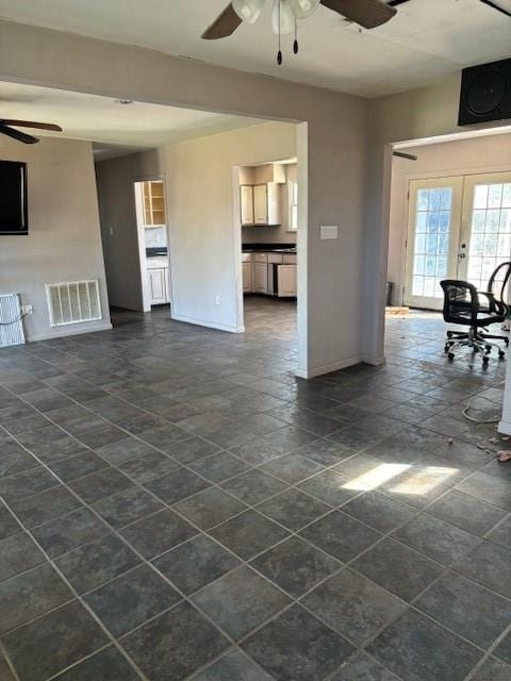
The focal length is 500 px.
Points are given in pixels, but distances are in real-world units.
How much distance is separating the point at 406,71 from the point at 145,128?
122 inches

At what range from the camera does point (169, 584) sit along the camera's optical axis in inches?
82.4

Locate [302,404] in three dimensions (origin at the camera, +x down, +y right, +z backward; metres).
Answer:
(0.53, 0.39, -4.11)

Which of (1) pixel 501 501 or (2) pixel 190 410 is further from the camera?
(2) pixel 190 410

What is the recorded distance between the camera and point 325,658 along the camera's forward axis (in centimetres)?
173

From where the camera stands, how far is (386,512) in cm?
257

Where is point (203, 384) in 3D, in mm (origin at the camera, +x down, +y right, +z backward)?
(418, -489, -4691)

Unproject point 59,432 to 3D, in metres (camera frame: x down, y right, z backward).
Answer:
(0.68, -1.45, -3.66)

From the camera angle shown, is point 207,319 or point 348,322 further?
point 207,319

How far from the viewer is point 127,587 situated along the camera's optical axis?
6.82 feet

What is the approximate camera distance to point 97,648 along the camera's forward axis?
179 centimetres

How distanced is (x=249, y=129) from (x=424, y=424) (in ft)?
13.9

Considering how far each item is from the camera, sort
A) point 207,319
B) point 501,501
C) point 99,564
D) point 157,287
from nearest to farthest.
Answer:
point 99,564 → point 501,501 → point 207,319 → point 157,287

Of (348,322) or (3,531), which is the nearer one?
(3,531)

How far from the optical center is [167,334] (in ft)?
22.3

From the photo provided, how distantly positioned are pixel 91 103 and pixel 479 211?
571cm

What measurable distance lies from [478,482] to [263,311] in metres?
5.92

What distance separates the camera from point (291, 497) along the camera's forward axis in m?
2.72

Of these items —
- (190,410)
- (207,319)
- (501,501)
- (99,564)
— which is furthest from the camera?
(207,319)

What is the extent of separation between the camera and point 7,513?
104 inches

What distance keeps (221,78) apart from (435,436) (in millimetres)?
2997

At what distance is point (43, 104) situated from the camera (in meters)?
4.56

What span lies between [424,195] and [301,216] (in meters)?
4.47
